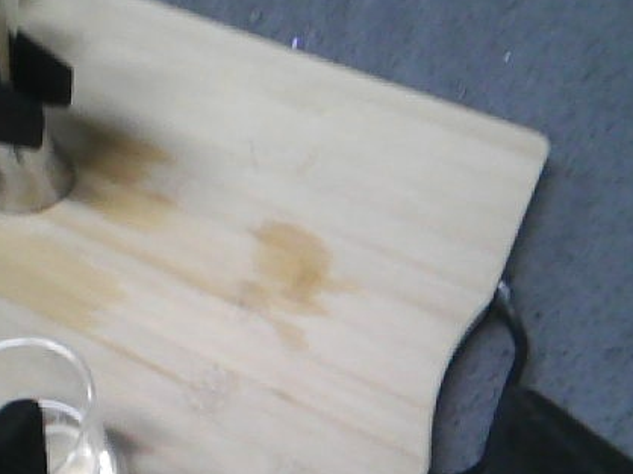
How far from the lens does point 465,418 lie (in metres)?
0.299

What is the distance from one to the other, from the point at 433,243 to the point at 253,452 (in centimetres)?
12.2

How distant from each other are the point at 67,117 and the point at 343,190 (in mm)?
142

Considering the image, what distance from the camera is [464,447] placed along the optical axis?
291 millimetres

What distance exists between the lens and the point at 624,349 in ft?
1.057

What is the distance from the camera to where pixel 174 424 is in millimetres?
271

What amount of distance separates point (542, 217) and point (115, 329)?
0.207 m

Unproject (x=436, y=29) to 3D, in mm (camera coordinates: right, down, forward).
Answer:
(71, -123, 447)

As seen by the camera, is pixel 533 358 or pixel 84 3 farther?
pixel 84 3

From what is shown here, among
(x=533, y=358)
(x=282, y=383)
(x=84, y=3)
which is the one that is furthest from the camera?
(x=84, y=3)

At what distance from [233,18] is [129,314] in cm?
22.1

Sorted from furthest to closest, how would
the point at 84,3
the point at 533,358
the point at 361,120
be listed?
the point at 84,3 > the point at 361,120 > the point at 533,358

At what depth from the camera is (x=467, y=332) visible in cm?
30.5

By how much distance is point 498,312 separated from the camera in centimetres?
32.0

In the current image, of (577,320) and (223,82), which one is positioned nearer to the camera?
(577,320)

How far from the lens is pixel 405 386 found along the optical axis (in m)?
0.285

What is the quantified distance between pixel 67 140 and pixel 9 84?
0.070 meters

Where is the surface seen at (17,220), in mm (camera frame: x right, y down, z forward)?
(-133, -7, 324)

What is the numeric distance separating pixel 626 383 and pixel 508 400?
0.226 metres

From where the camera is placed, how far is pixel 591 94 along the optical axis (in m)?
0.417

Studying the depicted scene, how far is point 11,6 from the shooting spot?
265 millimetres

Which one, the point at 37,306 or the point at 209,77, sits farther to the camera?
the point at 209,77

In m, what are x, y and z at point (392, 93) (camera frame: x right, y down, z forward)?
(0.039, -0.074, 0.384)
